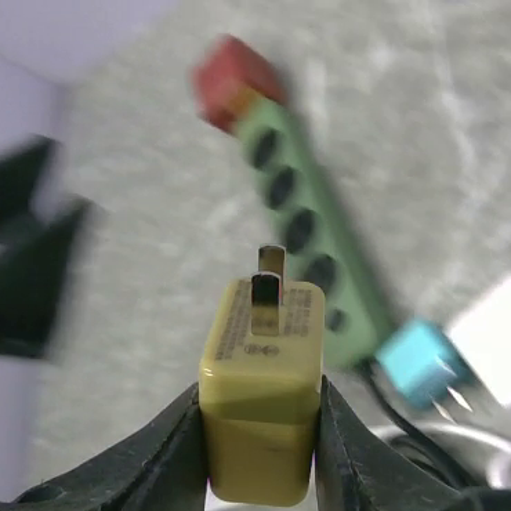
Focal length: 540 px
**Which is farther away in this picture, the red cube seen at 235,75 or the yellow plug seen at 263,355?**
the red cube

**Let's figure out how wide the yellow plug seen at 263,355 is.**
26 mm

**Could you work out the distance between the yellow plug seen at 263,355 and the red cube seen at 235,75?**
386 mm

